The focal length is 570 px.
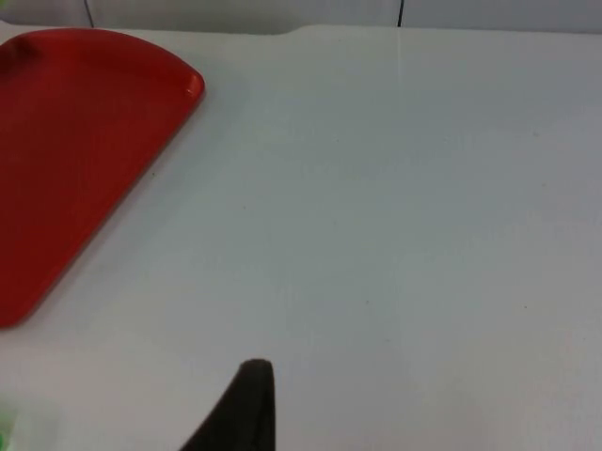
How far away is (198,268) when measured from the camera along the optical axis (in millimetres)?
480

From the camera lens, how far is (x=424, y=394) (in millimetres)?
407

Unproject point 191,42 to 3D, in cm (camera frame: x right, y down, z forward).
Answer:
(-13.1, -24.2, 70.0)

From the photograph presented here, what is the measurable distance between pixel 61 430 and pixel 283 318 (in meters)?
0.173

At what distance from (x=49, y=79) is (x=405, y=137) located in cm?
39.9

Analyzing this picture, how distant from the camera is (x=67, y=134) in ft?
1.918

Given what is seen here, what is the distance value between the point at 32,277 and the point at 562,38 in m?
0.646

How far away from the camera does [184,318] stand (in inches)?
17.65

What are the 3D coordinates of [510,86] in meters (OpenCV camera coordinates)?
(0.233, -0.172, 0.640)

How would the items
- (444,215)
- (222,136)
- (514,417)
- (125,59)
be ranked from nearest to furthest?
(514,417) < (444,215) < (222,136) < (125,59)

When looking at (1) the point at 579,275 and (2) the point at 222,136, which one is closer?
(1) the point at 579,275

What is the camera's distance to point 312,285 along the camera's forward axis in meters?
0.468

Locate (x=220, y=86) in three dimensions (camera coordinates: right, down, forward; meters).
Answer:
(-0.088, -0.173, 0.642)

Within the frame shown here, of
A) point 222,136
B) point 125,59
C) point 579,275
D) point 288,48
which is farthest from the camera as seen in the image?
point 288,48

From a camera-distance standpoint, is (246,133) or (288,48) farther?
(288,48)

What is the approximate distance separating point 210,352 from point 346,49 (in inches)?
16.80

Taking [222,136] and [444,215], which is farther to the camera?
[222,136]

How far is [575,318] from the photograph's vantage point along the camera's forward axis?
44.7 centimetres

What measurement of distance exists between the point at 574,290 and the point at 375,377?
0.182 metres

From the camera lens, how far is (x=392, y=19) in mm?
719

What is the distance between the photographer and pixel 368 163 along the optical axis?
56.2 cm

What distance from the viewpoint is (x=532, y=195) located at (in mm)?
532

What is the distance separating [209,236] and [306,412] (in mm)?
182
